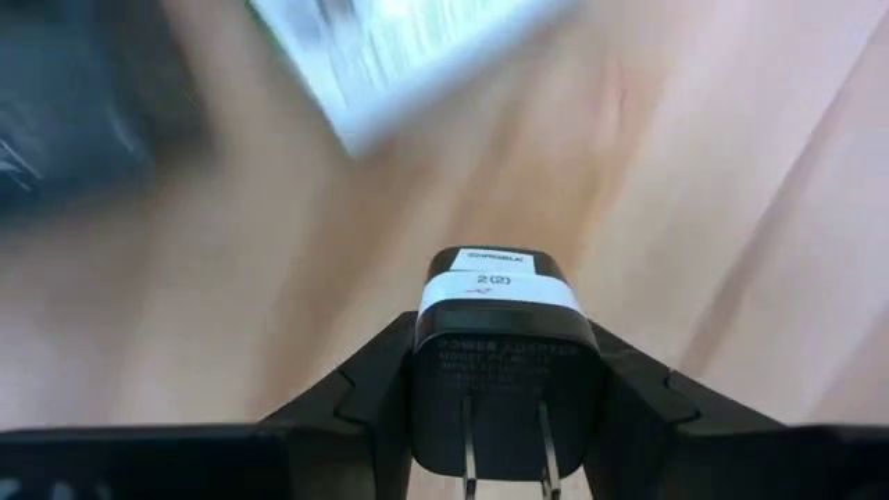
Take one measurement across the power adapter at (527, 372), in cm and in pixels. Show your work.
Physical size: about 3.2 cm
Edge pixels: (413, 371), (601, 374)
Apparent size = sqrt((601 - 413)^2 + (374 - 371)^2) = 188 px
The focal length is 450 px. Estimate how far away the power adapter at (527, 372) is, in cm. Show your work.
Distance from the camera = focal length * physical size / apparent size = 450 * 3.2 / 188 = 7.7 cm
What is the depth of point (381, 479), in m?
0.062
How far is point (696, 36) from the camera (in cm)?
16.0
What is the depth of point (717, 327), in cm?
16.7
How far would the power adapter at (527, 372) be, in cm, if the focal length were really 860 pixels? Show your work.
Distance from the camera = focal length * physical size / apparent size = 860 * 3.2 / 188 = 14.6 cm
